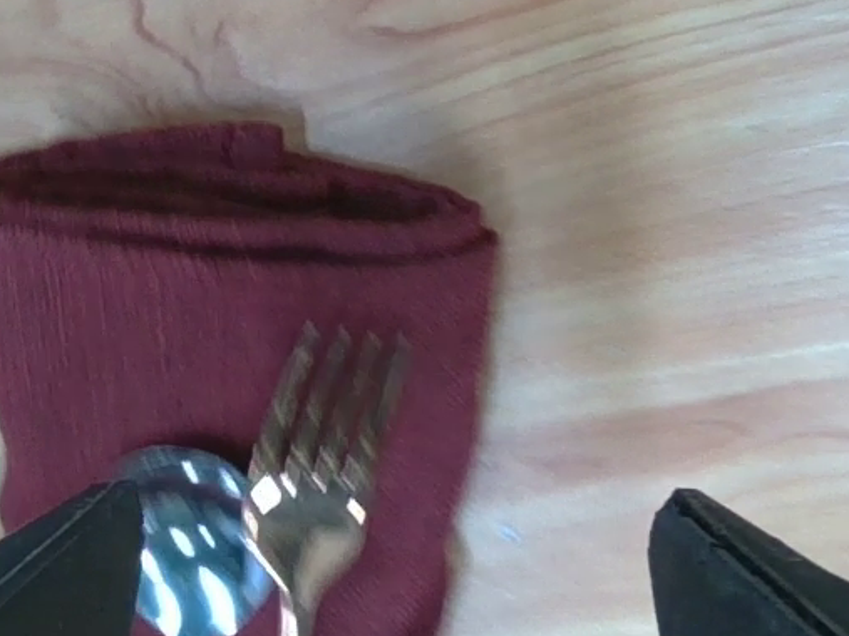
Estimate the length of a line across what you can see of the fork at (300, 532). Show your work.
Actual size ≈ 2.5 cm
Edge pixels: (242, 519), (360, 547)
Apparent size = √((360 − 242)² + (547 − 519)²) = 121 px
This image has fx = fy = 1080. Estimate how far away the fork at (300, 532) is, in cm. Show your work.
Depth = focal length × actual size ÷ apparent size = 1080 × 2.5 ÷ 121 = 22.3 cm
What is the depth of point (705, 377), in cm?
21.0
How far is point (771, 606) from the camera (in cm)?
10.1
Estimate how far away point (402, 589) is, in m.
0.229
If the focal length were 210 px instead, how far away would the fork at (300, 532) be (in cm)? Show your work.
Depth = focal length × actual size ÷ apparent size = 210 × 2.5 ÷ 121 = 4.3 cm
